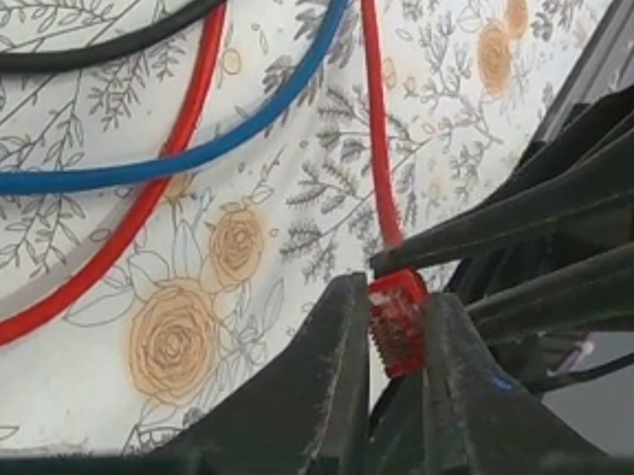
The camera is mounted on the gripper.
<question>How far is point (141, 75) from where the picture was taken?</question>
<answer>274 mm</answer>
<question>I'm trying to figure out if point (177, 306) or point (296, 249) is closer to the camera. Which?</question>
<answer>point (177, 306)</answer>
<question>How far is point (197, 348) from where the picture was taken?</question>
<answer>300 mm</answer>
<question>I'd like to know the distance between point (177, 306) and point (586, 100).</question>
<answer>385 mm</answer>
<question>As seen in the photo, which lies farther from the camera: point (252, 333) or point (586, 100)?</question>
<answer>point (586, 100)</answer>
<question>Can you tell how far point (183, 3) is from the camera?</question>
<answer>286 mm</answer>
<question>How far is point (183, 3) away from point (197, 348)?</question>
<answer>115 mm</answer>
